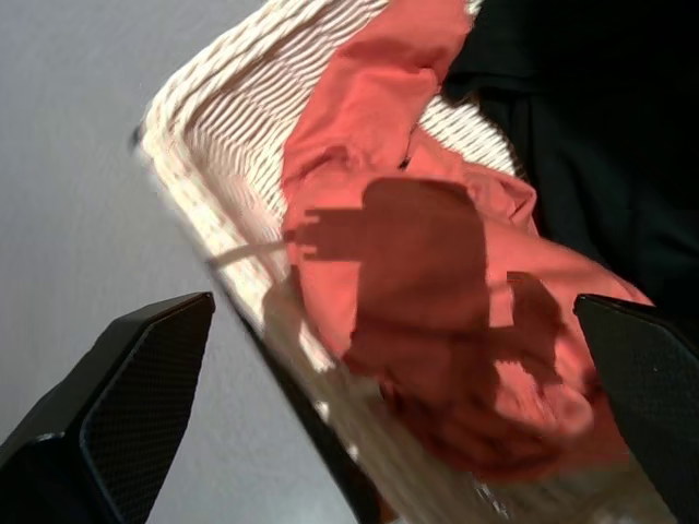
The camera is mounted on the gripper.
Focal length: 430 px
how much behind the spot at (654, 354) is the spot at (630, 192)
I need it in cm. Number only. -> 13.0
